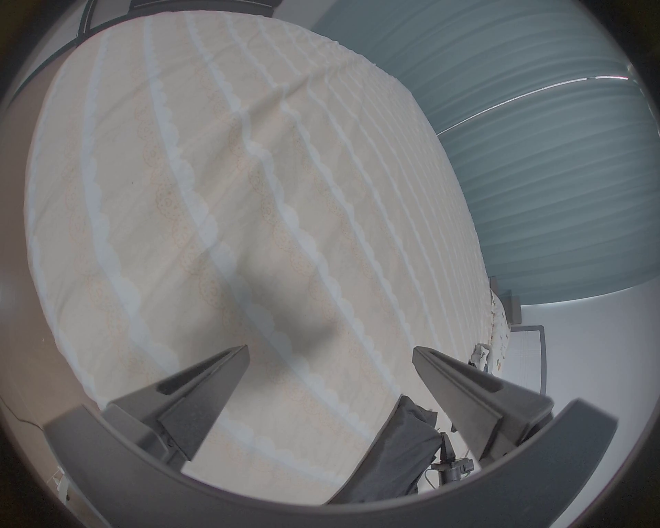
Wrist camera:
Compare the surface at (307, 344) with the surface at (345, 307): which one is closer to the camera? The surface at (307, 344)
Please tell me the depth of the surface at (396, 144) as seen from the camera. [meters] 0.356 m
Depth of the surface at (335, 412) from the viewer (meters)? 0.159 m
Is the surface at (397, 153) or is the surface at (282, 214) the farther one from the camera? The surface at (397, 153)
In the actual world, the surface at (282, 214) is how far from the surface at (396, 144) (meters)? 0.367 m
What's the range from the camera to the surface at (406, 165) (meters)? 0.363 m
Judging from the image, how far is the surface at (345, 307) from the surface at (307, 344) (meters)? 0.058 m
